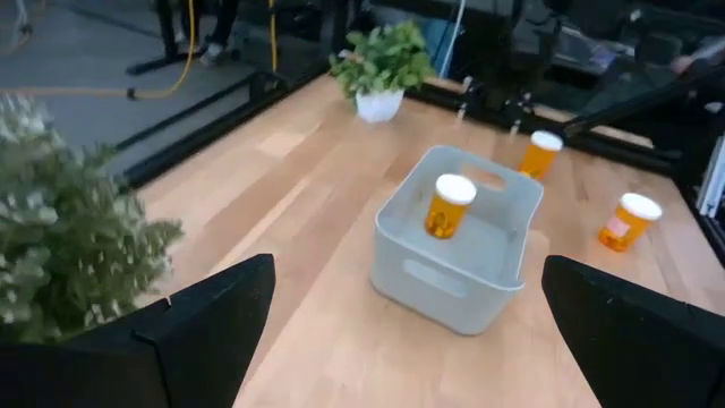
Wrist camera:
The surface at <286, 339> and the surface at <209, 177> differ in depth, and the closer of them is the surface at <286, 339>.
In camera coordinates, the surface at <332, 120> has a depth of 64 centimeters.
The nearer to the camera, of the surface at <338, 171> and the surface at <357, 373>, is the surface at <357, 373>.
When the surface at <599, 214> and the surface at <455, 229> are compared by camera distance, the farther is the surface at <599, 214>.
